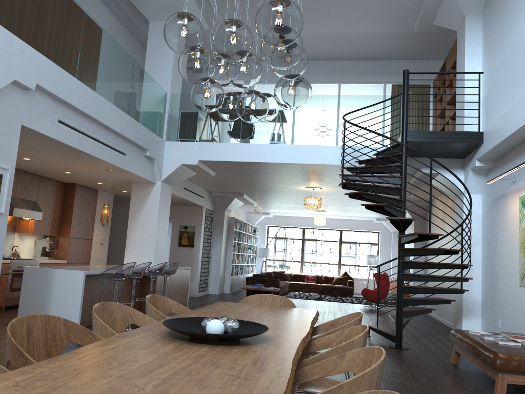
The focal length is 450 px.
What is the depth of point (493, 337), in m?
5.24
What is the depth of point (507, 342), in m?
4.97
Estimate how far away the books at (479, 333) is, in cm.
557.8
